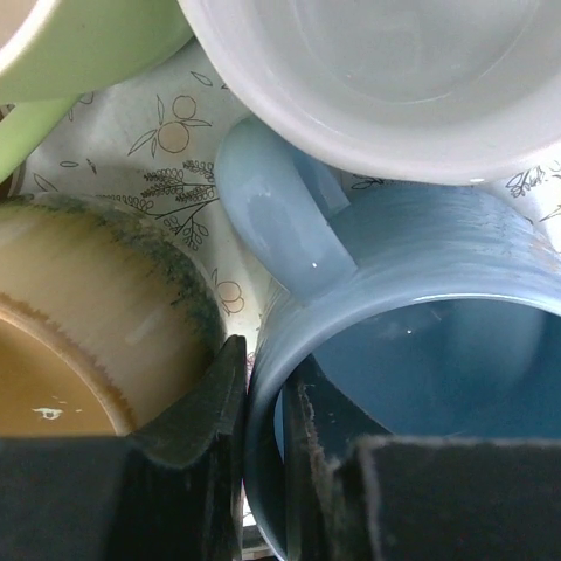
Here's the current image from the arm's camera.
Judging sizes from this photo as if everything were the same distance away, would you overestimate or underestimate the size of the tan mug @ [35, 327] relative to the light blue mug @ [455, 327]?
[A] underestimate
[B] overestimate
B
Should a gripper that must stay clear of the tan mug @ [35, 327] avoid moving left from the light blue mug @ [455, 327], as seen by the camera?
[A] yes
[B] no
A
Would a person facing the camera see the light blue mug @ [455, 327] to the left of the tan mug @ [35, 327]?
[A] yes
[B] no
A
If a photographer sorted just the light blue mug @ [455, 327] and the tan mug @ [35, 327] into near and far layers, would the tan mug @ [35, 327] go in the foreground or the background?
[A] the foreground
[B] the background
A
